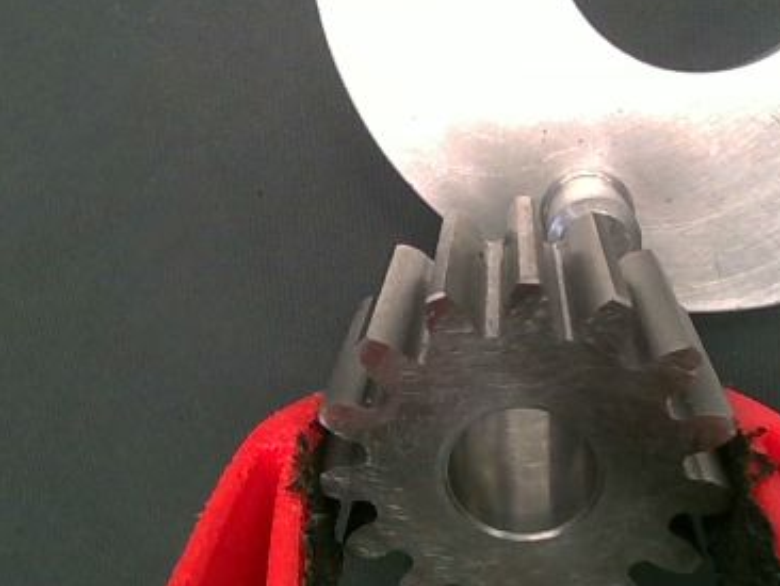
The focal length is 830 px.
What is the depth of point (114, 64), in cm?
15.6
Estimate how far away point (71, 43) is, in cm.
15.6
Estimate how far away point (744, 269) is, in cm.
14.3
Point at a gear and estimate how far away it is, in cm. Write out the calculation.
Pixel: (557, 444)
Opposite edges: (352, 502), (697, 343)
Size in pixels = sqrt((697 - 352)^2 + (502 - 343)^2) = 380 px
Physical size ≈ 3.7 cm
Distance = focal length * physical size / size in pixels = 830 * 3.7 / 380 = 8.1 cm
